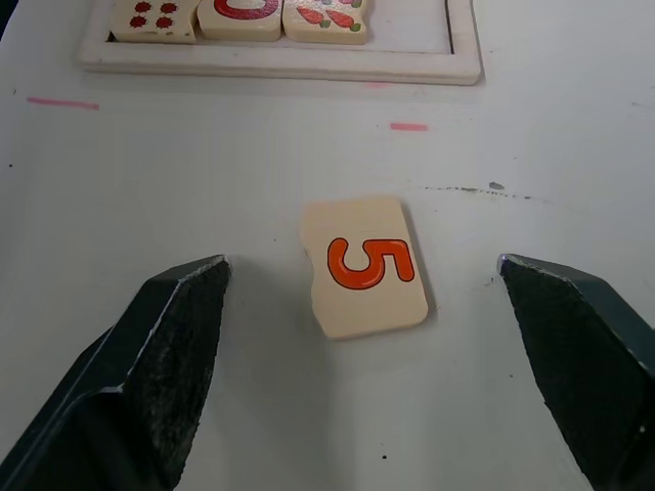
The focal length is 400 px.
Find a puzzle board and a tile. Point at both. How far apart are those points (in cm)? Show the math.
Puzzle board: pixel (422, 41), depth ≈ 13.3 cm
Tile: pixel (366, 286), depth ≈ 10.1 cm
Gap in the image plane ≈ 8.2 cm
Depth gap = 13.3 − 10.1 = 3.2 cm
Distance = √(gap in the image plane² + depth gap²) = √(8.2² + 3.2²) = 8.8 cm
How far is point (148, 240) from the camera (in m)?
0.107
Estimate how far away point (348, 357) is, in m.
0.096
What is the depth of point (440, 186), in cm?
11.4
